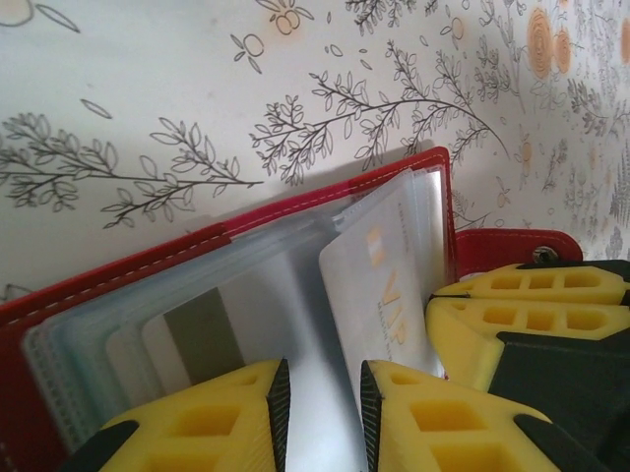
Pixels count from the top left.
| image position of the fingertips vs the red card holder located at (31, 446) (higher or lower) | higher |
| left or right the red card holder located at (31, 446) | left |
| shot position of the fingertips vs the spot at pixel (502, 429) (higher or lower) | higher |
